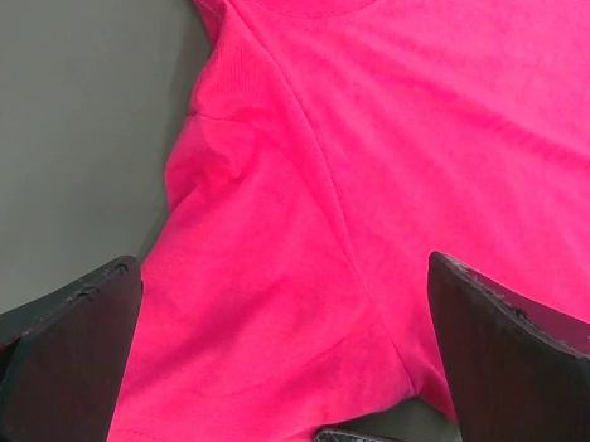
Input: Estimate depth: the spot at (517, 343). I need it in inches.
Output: 3.6 inches from the camera.
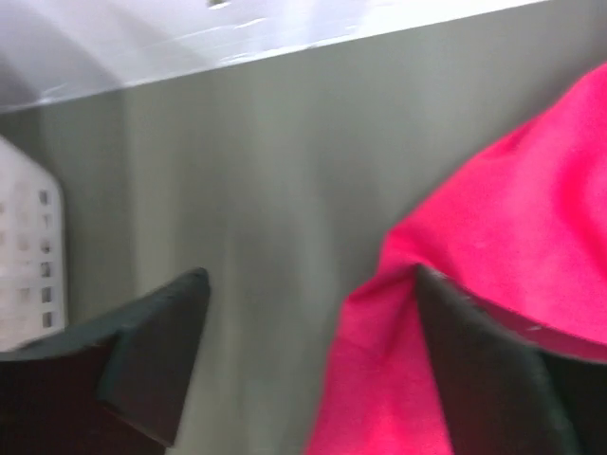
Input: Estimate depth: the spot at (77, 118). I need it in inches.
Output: 7.1 inches from the camera.
